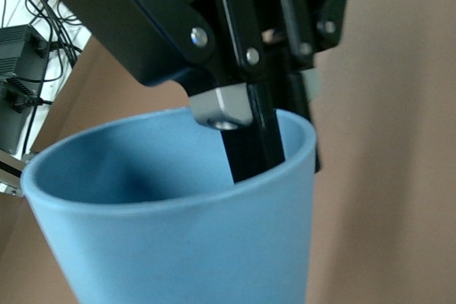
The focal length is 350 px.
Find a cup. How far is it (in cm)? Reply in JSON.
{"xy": [183, 262], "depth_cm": 8.3}
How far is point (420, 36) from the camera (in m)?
0.498
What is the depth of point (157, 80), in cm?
11.1
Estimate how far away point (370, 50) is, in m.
0.507
